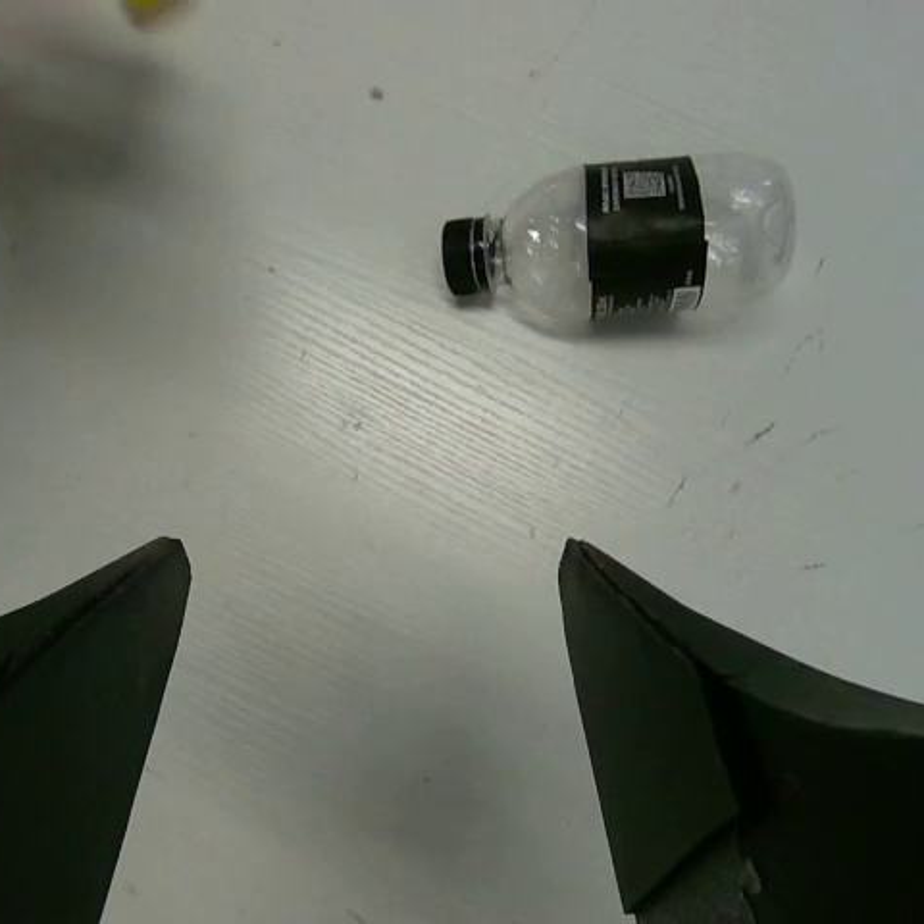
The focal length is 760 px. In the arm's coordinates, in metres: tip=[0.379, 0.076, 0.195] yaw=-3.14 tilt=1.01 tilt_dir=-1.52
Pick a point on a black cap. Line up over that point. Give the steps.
Black cap: pixel (464, 256)
Where the gripper would land: (422, 560)
Error right in the image ≈ 0.018 m
Error up in the image ≈ 0.126 m
Image right, in the arm's axes = (cos(yaw), sin(yaw)) = (cos(-3.14), sin(-3.14)) = (-1.000, -0.002)
Image up, in the arm's axes = (-sin(yaw), cos(yaw)) = (0.002, -1.000)
Move = error right × image right + error up × image up = 0.018 × (-1.000, -0.002) + 0.126 × (0.002, -1.000) = (-0.018, -0.126) m
Goal = tip + move = (0.379, 0.076) + (-0.018, -0.126) = (0.361, -0.050) m
Length of the move = √((-0.018)² + (-0.126)²) = 0.127 m
Lined up before the move (within 0.02 m)? 0.127 ≥ 0.02, so no
